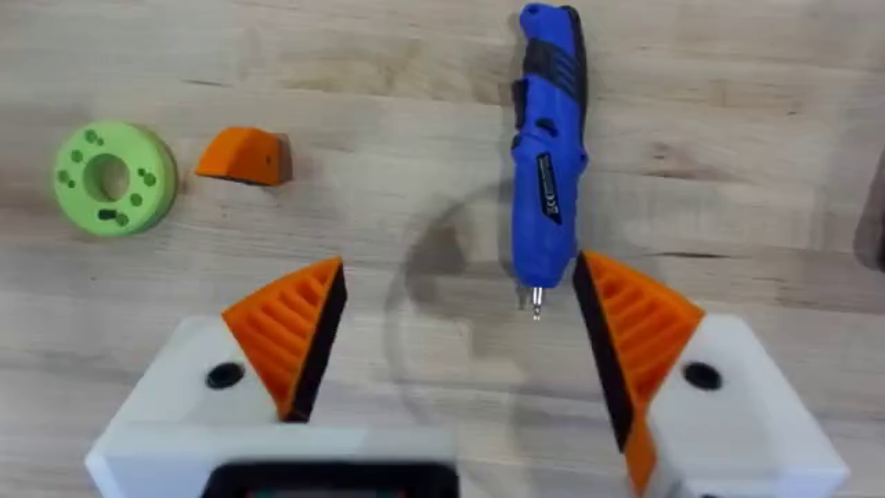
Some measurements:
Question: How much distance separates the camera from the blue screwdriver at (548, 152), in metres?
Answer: Seen from the camera, the blue screwdriver at (548, 152) lies at a depth of 0.354 metres.

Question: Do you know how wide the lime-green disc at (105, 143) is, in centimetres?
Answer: A grasp on the lime-green disc at (105, 143) requires a jaw opening of about 9.3 centimetres.

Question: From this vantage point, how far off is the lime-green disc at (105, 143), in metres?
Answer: The distance between the lens and the lime-green disc at (105, 143) is 0.392 metres.

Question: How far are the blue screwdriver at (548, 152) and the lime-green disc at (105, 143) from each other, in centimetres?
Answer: The distance of the blue screwdriver at (548, 152) from the lime-green disc at (105, 143) is about 33.9 centimetres.

